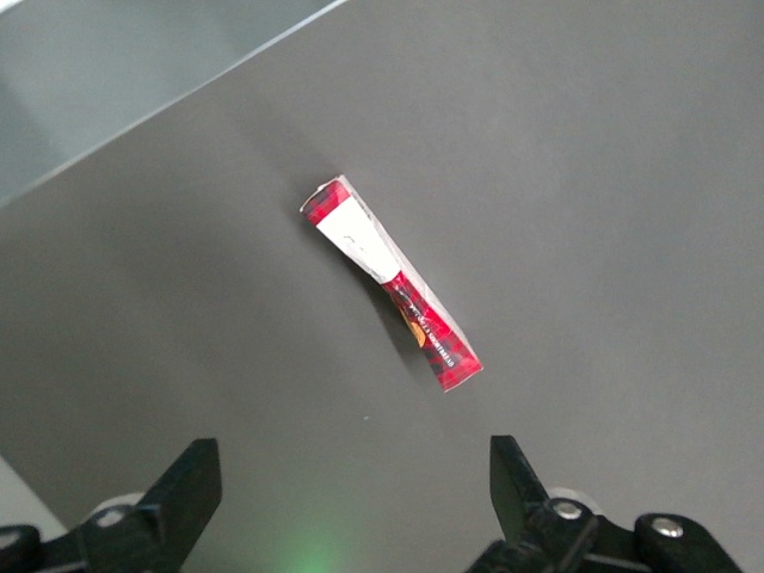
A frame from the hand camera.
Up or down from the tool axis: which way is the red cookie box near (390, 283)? Up.
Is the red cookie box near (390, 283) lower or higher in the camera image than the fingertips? Higher.
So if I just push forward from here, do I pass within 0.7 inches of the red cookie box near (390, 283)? No.
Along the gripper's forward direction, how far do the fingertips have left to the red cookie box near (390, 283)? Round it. About 23 centimeters.
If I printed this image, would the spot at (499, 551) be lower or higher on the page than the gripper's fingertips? Lower.
